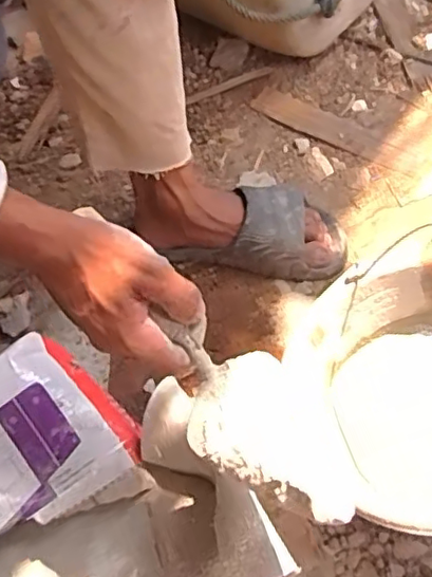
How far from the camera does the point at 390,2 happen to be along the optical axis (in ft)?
3.28

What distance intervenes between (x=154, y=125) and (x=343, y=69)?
16.52 inches

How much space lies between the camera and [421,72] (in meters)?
0.91

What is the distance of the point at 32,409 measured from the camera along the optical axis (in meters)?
0.61

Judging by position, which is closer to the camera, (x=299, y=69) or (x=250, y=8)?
(x=250, y=8)

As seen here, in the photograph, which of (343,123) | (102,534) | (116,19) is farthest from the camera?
(343,123)

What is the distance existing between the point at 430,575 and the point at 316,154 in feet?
1.78

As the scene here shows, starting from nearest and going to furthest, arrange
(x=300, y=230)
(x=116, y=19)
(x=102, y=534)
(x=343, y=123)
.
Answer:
(x=116, y=19)
(x=102, y=534)
(x=300, y=230)
(x=343, y=123)

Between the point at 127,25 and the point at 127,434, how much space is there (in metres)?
0.39

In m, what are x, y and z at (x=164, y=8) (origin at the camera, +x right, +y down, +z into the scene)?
(-0.046, -0.256, 0.567)

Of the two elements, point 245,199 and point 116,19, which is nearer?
point 116,19

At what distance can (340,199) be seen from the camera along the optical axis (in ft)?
2.73

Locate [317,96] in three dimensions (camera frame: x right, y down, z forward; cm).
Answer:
(15.4, -29.1, 92.1)

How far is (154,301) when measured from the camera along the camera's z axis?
42.4cm

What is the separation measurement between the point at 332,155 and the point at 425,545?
51.2cm

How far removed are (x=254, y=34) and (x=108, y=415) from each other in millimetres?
591

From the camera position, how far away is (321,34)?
87.2 cm

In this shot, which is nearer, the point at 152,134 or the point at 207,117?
the point at 152,134

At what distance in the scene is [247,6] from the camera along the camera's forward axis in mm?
814

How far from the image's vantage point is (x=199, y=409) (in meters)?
0.45

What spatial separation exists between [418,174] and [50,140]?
53.5cm

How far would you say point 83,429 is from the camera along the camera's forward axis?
2.009ft

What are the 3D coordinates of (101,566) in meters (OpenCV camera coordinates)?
(-0.105, 0.260, 0.612)
